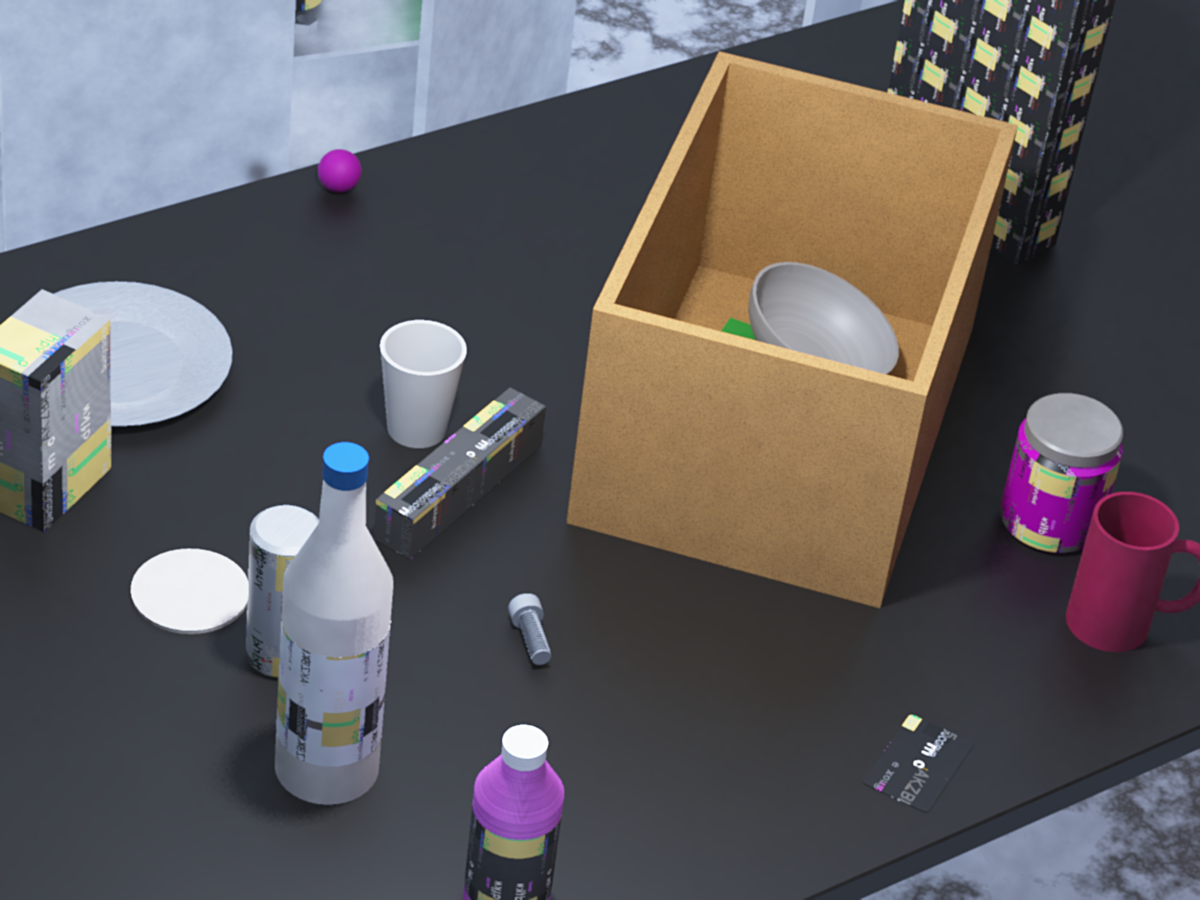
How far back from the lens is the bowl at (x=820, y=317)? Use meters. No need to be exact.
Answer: 2.7 m
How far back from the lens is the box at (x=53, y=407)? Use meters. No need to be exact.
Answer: 2.4 m
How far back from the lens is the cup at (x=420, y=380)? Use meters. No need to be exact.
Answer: 2.5 m
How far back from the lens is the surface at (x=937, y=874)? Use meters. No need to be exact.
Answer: 3.4 m
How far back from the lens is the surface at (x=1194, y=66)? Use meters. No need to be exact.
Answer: 3.1 m
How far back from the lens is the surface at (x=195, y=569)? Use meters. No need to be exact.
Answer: 2.4 m
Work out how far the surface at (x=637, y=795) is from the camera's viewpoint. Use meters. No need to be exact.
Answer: 2.3 m
